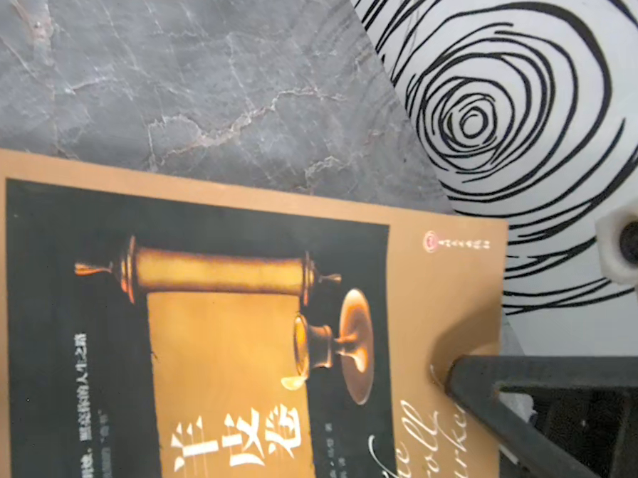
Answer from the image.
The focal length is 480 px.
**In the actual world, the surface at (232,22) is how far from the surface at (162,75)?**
About 7.2 cm

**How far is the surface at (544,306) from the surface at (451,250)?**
About 24.1 cm

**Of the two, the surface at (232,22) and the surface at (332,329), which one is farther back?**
The surface at (232,22)

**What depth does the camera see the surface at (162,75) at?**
About 19.1 cm

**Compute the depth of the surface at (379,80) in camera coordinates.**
About 36.3 cm

